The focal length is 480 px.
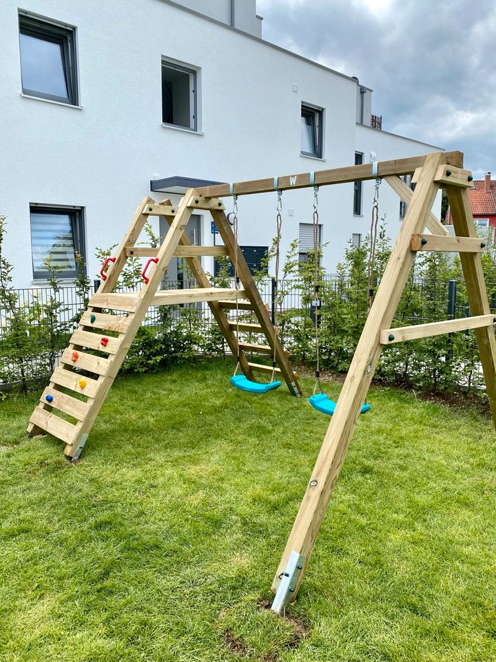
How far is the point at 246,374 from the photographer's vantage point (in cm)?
563

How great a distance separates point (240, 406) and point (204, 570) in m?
2.79

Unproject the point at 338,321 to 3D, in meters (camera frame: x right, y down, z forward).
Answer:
(1.22, -0.13, 6.49)

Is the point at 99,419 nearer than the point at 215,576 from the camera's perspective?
No

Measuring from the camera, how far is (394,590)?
2.39 m

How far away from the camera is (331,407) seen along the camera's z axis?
3439 millimetres

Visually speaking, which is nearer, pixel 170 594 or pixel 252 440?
pixel 170 594

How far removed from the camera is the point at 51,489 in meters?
3.38

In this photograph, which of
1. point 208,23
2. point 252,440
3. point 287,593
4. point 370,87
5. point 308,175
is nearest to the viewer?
point 287,593

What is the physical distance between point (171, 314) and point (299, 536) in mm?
5377

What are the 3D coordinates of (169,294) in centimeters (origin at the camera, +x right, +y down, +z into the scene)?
(-71, -32, 434)

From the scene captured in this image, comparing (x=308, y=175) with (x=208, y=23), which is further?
(x=208, y=23)

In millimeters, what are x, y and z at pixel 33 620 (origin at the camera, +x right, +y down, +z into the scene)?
(-971, 1308, 2189)

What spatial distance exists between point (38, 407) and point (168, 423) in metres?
1.20

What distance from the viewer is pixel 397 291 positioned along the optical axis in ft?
8.32

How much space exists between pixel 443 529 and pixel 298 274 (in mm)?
4533

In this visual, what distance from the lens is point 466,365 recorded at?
5.20 metres

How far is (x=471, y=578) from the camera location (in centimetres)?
249

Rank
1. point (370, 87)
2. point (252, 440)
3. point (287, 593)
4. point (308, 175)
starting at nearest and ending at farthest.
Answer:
point (287, 593) → point (308, 175) → point (252, 440) → point (370, 87)

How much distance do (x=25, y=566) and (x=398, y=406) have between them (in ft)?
12.8

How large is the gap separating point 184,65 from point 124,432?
8.44 meters

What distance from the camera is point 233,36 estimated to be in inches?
417

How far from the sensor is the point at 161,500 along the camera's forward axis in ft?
10.6
